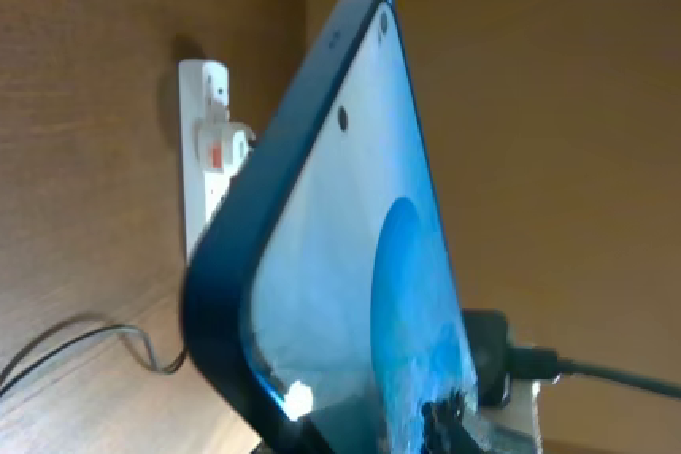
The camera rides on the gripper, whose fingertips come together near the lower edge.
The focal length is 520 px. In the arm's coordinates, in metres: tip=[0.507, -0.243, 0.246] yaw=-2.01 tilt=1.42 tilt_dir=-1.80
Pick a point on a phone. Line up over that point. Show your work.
Phone: pixel (324, 327)
Where the gripper would land: (370, 433)
Offset right in the picture ~ -0.013 m
Offset up in the picture ~ 0.026 m
Picture right, in the arm's axes = (cos(yaw), sin(yaw)) = (cos(-2.01), sin(-2.01)) = (-0.425, -0.905)
Picture up, in the arm's axes = (-sin(yaw), cos(yaw)) = (0.905, -0.425)
Move = offset right * picture right + offset up * picture up = -0.013 * (-0.425, -0.905) + 0.026 * (0.905, -0.425) = (0.029, 0.001) m
Goal = tip + move = (0.507, -0.243) + (0.029, 0.001) = (0.536, -0.242) m
Distance to move = sqrt(0.029**2 + 0.001**2) = 0.029 m
Lined up before moving (within 0.02 m)? 0.029 >= 0.02, so no
